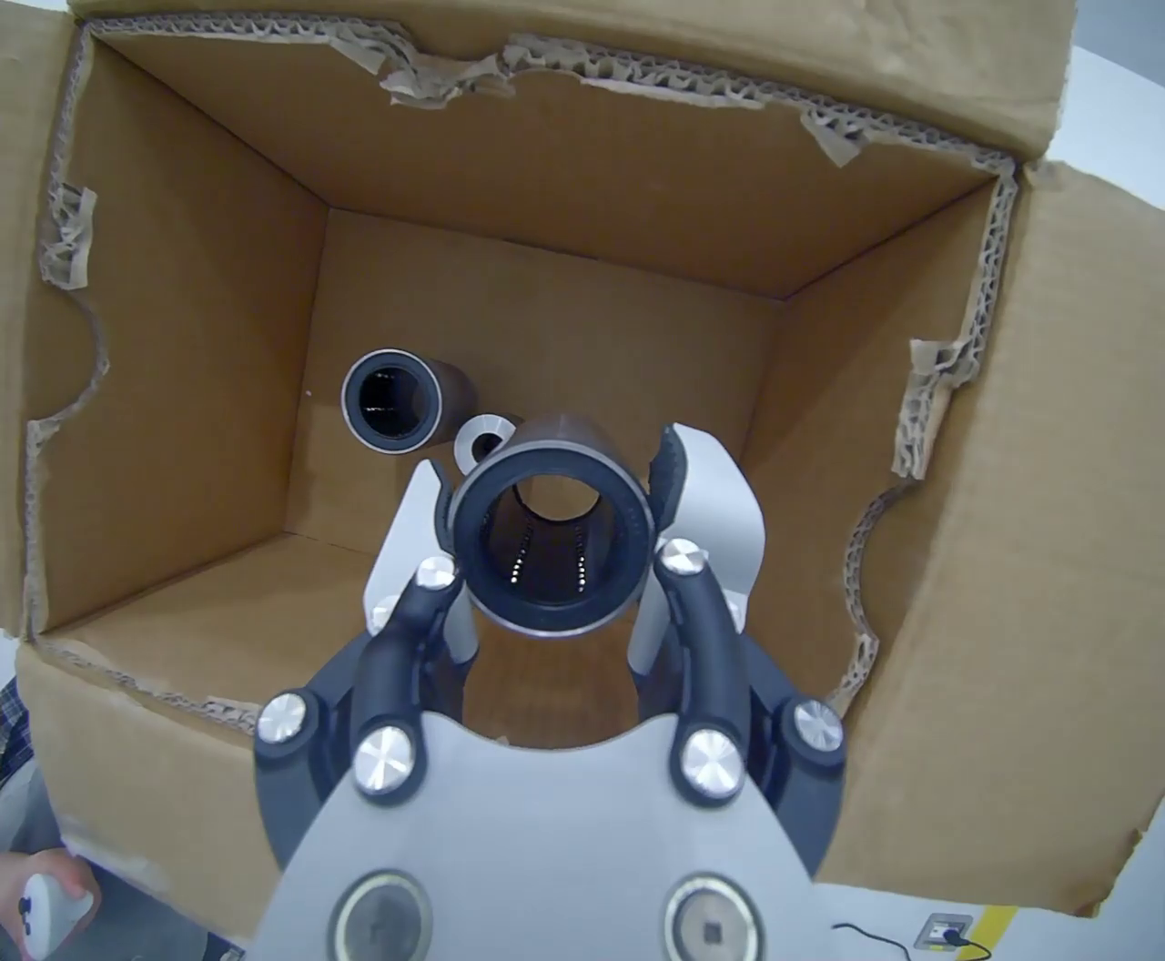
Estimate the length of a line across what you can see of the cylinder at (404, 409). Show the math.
Real span: about 4.9 cm
Edge pixels: (391, 453), (420, 356)
Span in the image = sqrt((420 - 391)^2 + (453 - 356)^2) = 101 px
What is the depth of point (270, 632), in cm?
19.2
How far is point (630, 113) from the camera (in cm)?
12.2
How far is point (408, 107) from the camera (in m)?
0.141
